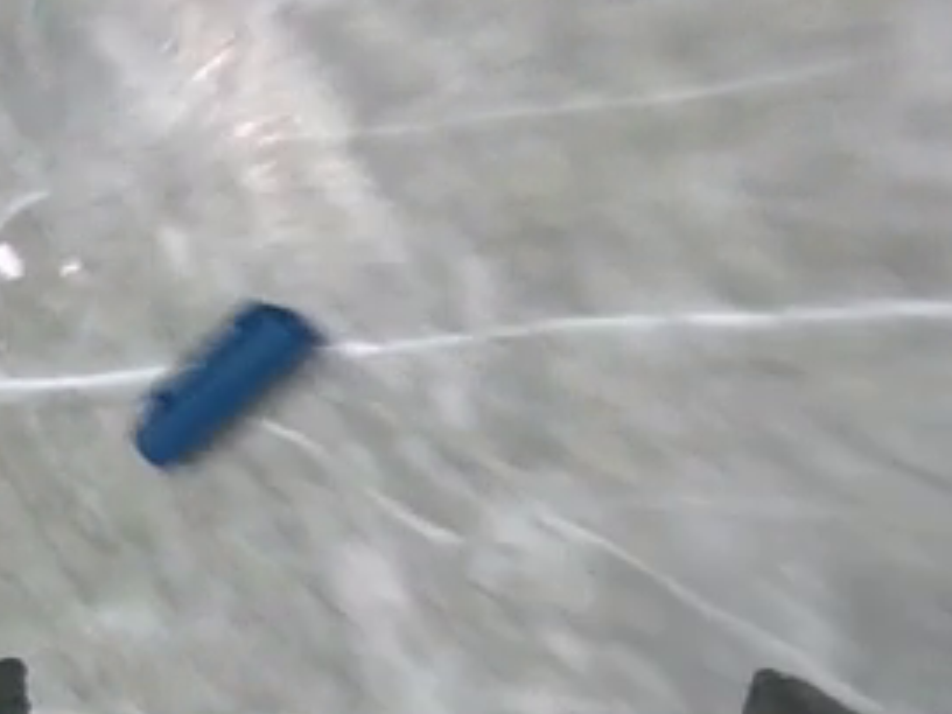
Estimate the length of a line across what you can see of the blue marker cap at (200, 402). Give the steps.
Real size ~ 4.4 cm
Opposite edges: (143, 455), (297, 312)
Apparent size = sqrt((297 - 143)**2 + (455 - 312)**2) = 210 px
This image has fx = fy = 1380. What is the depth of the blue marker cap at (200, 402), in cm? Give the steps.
Depth = focal length * real size / apparent size = 1380 * 4.4 / 210 = 28.9 cm
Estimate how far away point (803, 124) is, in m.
0.240
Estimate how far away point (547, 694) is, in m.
0.271
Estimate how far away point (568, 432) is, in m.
0.260
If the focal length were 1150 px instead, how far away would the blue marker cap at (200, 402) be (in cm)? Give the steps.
Depth = focal length * real size / apparent size = 1150 * 4.4 / 210 = 24.1 cm
